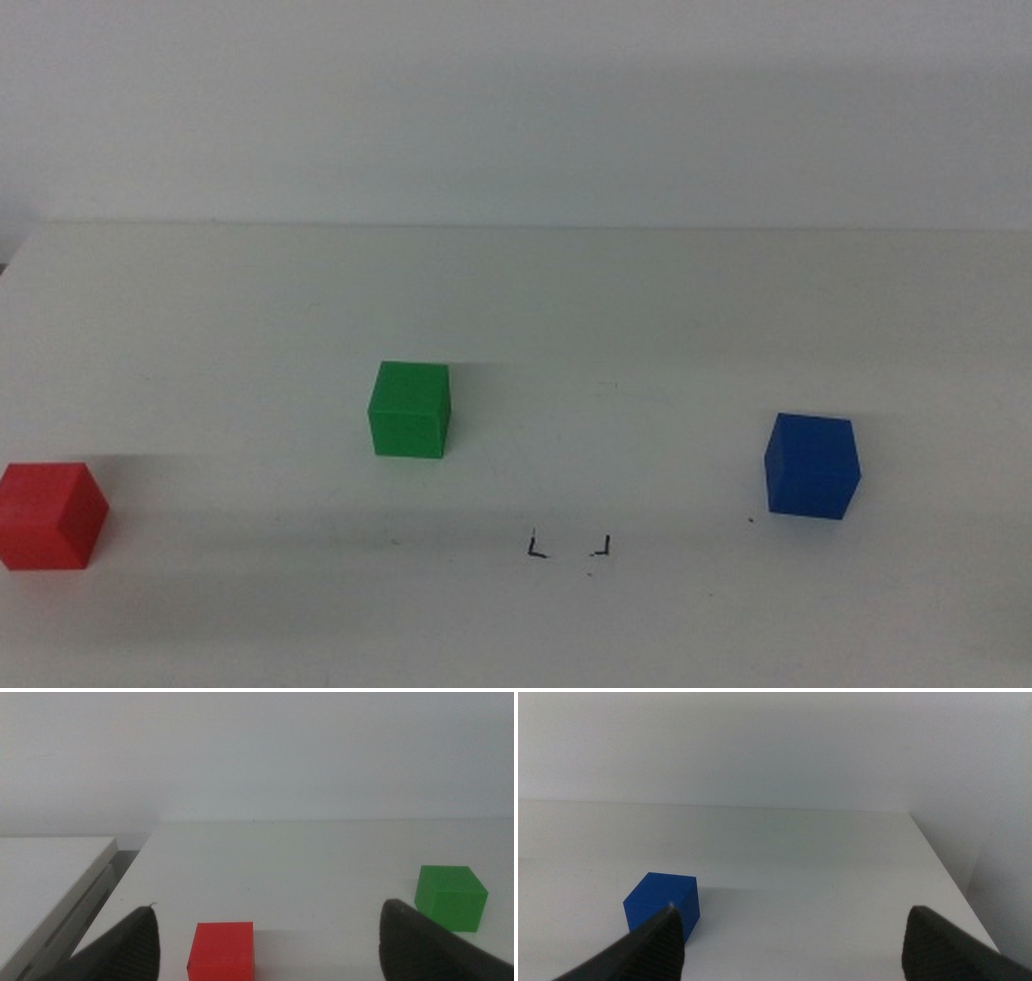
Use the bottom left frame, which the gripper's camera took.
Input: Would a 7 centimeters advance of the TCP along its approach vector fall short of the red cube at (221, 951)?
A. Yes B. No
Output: A.
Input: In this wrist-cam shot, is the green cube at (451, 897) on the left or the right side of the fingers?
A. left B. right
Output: B.
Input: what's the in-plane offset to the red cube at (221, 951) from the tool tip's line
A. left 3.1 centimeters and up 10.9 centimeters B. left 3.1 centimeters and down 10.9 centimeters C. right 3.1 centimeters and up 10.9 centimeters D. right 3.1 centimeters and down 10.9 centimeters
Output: B.
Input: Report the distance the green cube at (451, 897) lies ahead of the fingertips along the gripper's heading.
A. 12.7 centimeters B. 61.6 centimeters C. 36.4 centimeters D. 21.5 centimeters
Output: D.
